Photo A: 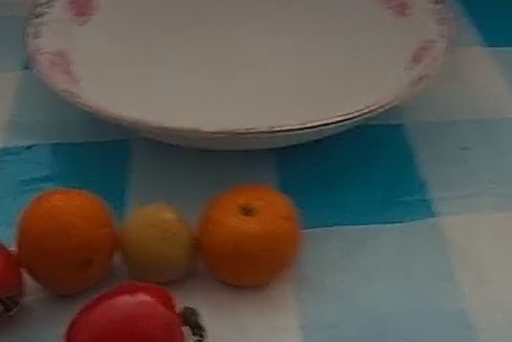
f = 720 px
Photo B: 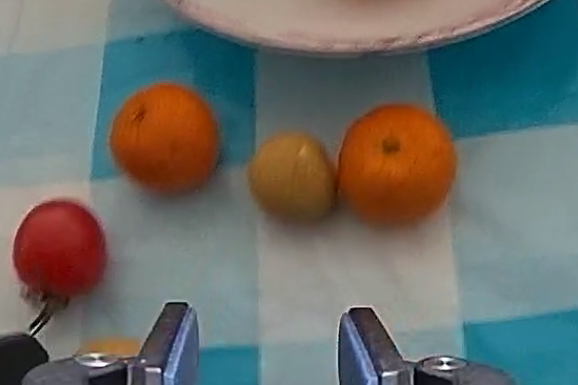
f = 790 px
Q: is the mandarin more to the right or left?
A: left
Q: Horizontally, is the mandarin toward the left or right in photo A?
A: left
